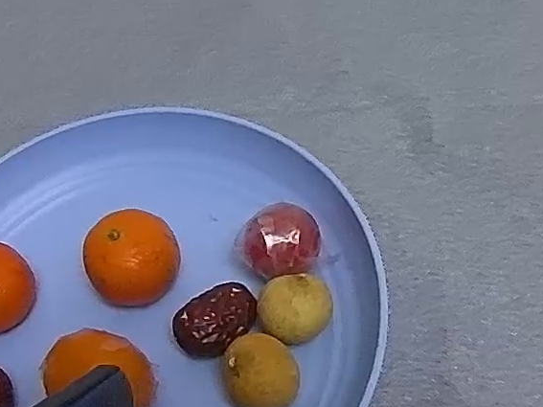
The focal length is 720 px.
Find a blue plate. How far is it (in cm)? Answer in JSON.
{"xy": [198, 169], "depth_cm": 30.6}
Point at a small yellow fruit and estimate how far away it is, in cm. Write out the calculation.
Position in the image: (257, 363)
Endpoints: (223, 374), (299, 374)
Span in the image = 299 − 223 = 76 px
Actual span ≈ 2.6 cm
Distance = focal length × actual span ÷ span in the image = 720 × 2.6 ÷ 76 = 24.6 cm
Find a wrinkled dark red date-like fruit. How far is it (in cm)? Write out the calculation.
Position in the image: (219, 316)
Endpoints: (182, 348), (248, 289)
Span in the image = √((248 − 182)² + (348 − 289)²) = 89 px
Actual span ≈ 3.2 cm
Distance = focal length × actual span ÷ span in the image = 720 × 3.2 ÷ 89 = 25.9 cm
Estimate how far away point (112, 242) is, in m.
0.254
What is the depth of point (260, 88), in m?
0.350
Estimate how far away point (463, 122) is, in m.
0.334
